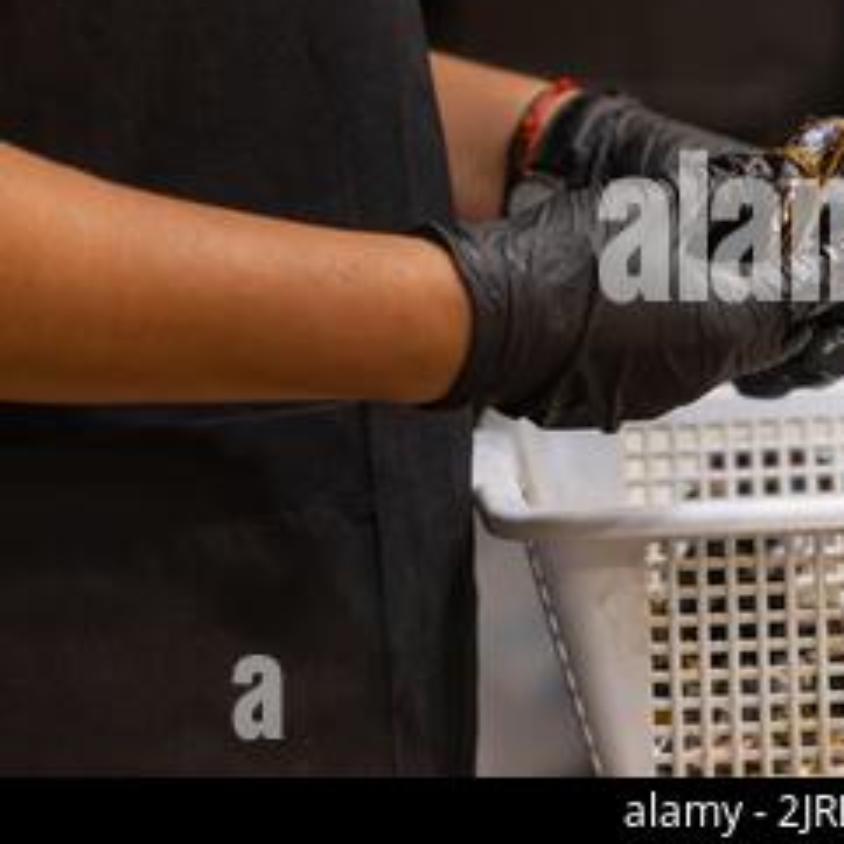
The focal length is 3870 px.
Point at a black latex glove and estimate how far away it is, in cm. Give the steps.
Pixel: (590, 330)
Edge pixels: (425, 232), (796, 351)
Size in the image = sqrt((796 - 425)^2 + (351 - 232)^2) = 390 px
True size: about 15.0 cm
Distance = focal length * true size / size in the image = 3870 * 15.0 / 390 = 148.8 cm
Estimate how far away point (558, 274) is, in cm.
148.2
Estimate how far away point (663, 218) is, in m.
1.51
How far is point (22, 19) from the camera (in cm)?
155.2
